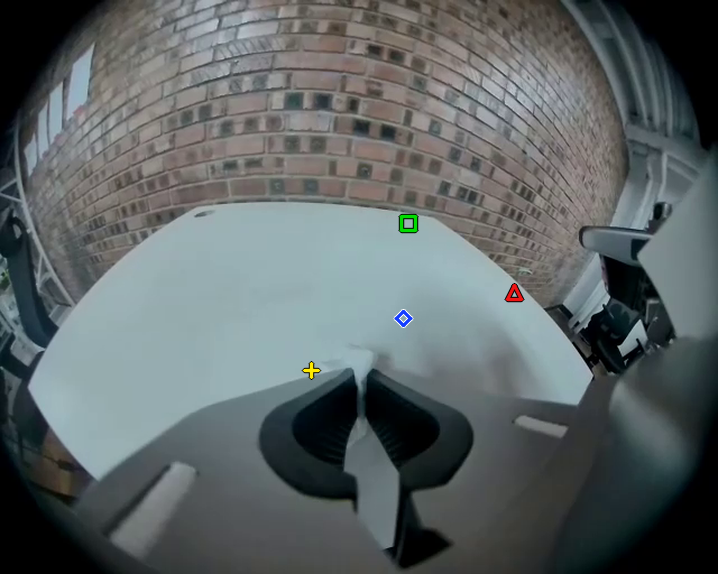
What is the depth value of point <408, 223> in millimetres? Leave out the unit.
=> 431
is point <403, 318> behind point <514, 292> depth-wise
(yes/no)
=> No.
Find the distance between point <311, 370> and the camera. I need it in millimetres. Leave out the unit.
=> 117
